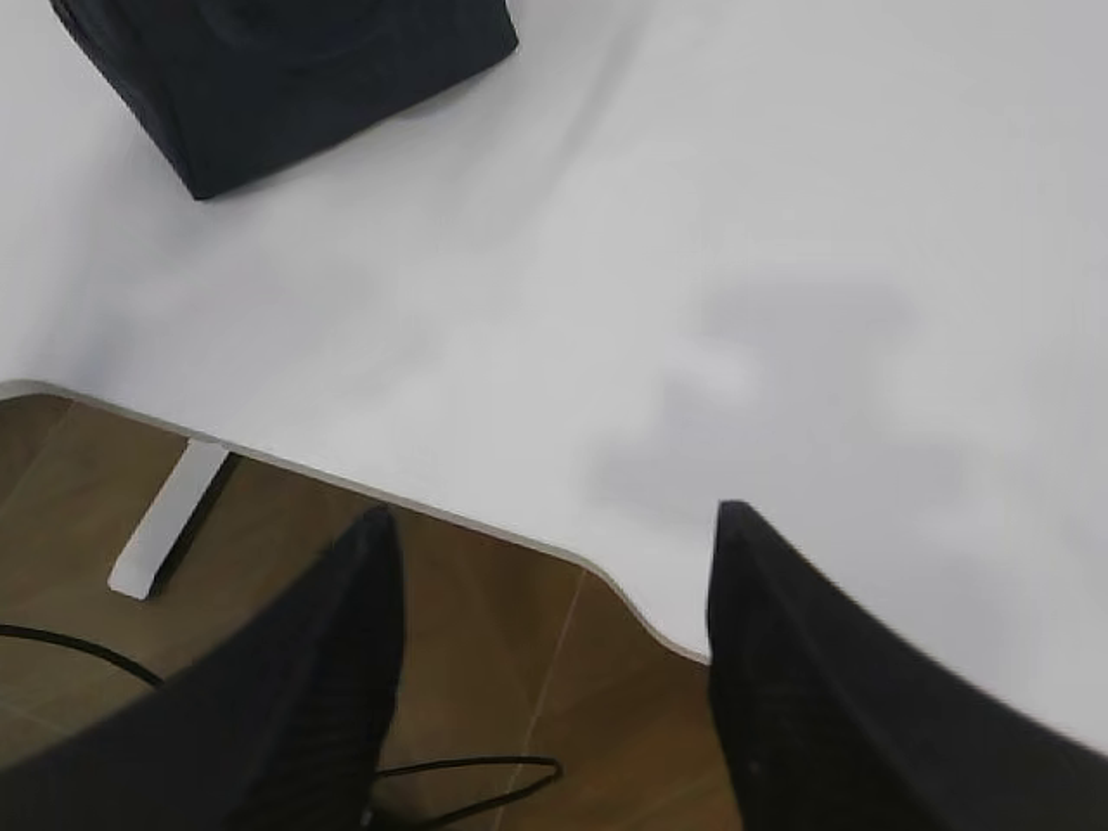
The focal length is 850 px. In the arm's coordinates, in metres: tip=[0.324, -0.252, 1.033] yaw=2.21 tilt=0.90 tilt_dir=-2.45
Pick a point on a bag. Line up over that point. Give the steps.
Bag: at (239, 87)
Spot straight below the gripper: (591, 793)
Offset right in the picture ≈ -0.184 m
Offset up in the picture ≈ 0.341 m
Picture right, in the arm's axes = (cos(yaw), sin(yaw)) = (cos(2.21), sin(2.21)) = (-0.597, 0.803)
Picture up, in the arm's axes = (-sin(yaw), cos(yaw)) = (-0.803, -0.597)
Move = offset right × picture right + offset up × picture up = -0.184 × (-0.597, 0.803) + 0.341 × (-0.803, -0.597) = (-0.164, -0.351) m
New position = tip + move = (0.324, -0.252) + (-0.164, -0.351) = (0.160, -0.603) m
Distance to move = √((-0.164)² + (-0.351)²) = 0.387 m
Lined up already (within 0.02 m)? 0.387 ≥ 0.02, so no
